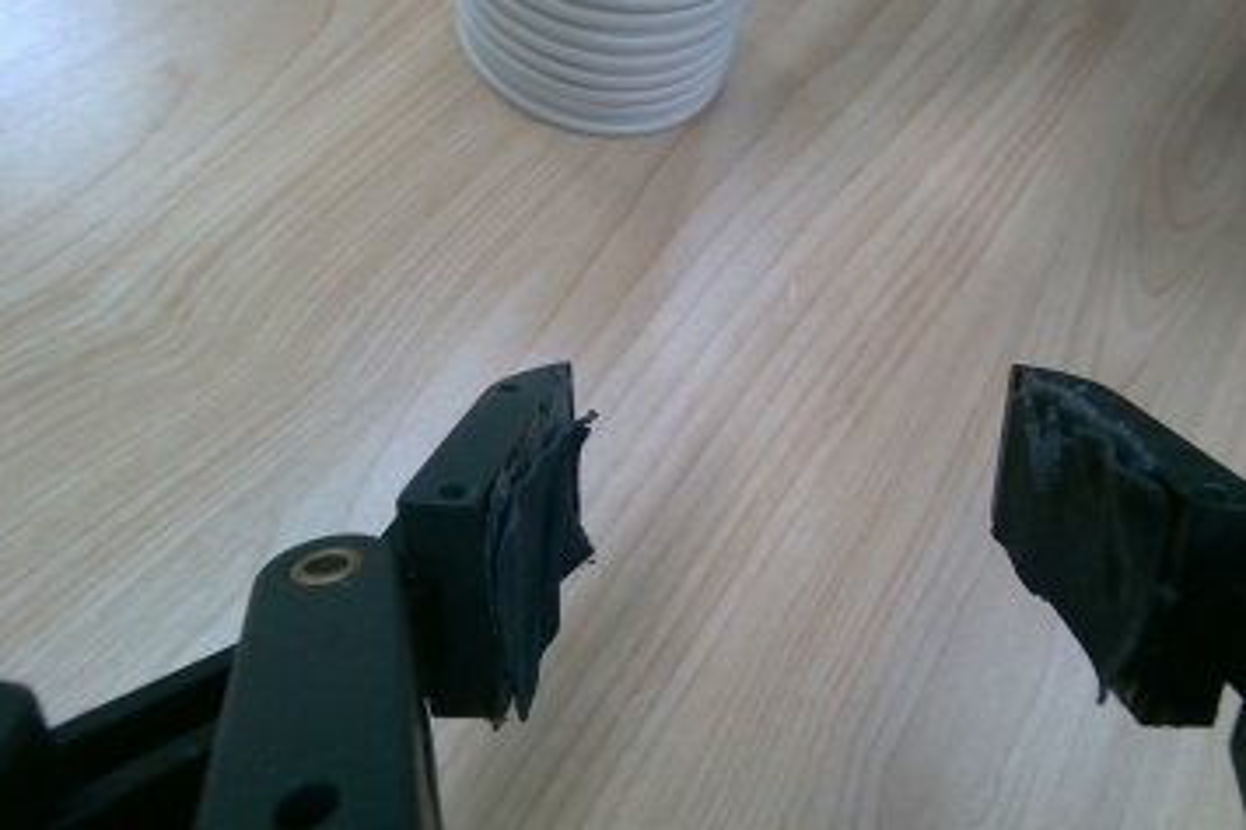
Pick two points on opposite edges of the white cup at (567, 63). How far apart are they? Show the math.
True size ≈ 6.3 cm
Edges: (474, 63), (729, 63)
Apparent size = 729 - 474 = 255 px
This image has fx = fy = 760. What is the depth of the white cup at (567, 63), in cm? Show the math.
Distance from the camera = focal length · true size / apparent size = 760 · 6.3 / 255 = 18.8 cm
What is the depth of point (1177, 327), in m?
0.21
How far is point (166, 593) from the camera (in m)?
0.13
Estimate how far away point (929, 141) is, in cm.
21.7
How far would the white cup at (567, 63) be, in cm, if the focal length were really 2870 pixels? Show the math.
Distance from the camera = focal length · true size / apparent size = 2870 · 6.3 / 255 = 70.9 cm
